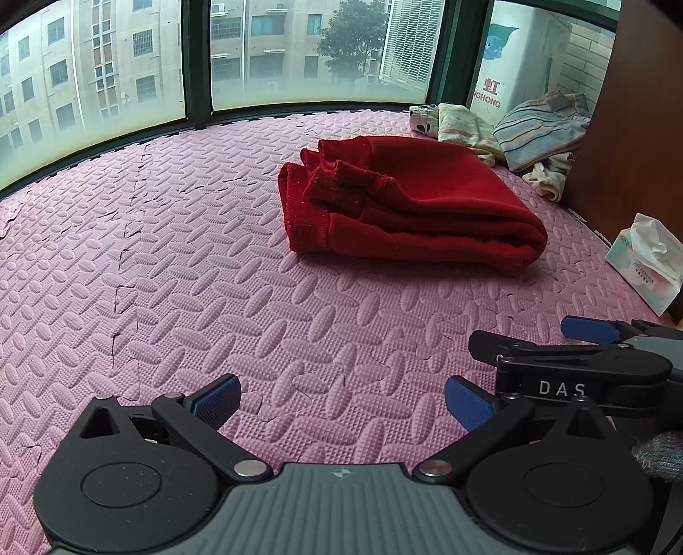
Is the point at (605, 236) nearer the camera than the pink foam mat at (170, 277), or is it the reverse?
pink foam mat at (170, 277)
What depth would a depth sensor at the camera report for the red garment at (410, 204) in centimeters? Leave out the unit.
24.8
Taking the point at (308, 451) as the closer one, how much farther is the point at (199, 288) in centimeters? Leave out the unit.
7.6
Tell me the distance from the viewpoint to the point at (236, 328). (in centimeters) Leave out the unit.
21.5
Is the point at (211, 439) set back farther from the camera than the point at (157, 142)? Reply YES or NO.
NO
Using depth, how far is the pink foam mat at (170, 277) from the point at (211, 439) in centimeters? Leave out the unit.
21.6
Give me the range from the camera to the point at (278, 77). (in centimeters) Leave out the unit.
55.7
